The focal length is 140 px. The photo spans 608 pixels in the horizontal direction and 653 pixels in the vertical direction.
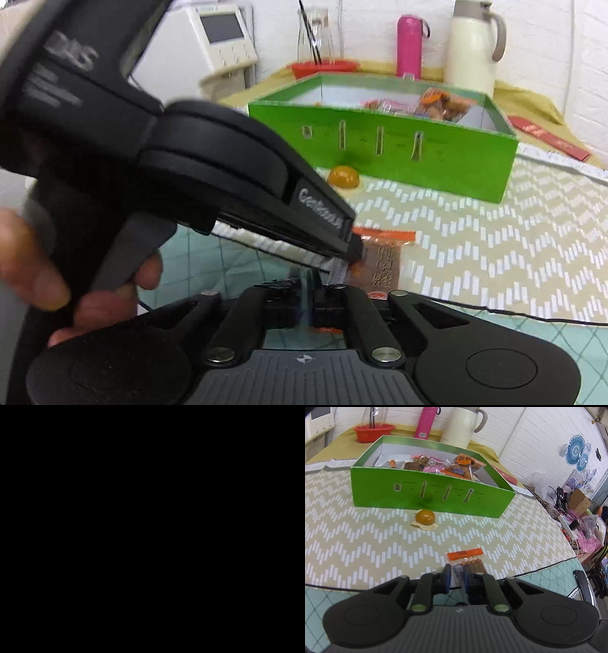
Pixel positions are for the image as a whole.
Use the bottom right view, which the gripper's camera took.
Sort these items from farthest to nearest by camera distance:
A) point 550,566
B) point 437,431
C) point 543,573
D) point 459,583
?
point 437,431
point 550,566
point 543,573
point 459,583

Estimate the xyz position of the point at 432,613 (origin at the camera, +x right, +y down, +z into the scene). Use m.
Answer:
(-0.013, 0.036, 0.055)

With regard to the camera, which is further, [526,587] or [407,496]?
[407,496]

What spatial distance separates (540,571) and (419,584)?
0.23 meters

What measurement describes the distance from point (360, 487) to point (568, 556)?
1.636ft

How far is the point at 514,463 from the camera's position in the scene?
31.44 inches

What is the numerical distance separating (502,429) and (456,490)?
2.259 feet

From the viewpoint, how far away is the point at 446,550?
0.19 meters

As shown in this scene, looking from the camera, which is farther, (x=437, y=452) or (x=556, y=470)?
(x=556, y=470)

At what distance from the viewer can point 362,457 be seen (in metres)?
0.16

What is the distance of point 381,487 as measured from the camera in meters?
0.17

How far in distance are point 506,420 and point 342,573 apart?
0.89 meters

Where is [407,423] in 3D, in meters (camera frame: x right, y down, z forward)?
(-0.250, -0.510, 0.470)

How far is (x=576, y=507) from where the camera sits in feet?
3.53

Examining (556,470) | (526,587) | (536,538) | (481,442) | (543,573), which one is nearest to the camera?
(526,587)

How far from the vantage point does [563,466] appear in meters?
0.88

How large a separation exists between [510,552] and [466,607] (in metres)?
0.19

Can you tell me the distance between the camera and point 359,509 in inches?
6.91

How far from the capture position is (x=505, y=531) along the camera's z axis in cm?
26.8

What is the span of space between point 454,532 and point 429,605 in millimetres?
159

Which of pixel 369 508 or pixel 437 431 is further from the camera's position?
pixel 437 431

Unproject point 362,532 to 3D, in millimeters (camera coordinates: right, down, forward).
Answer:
(-131, -1, 156)

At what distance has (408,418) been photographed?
454mm
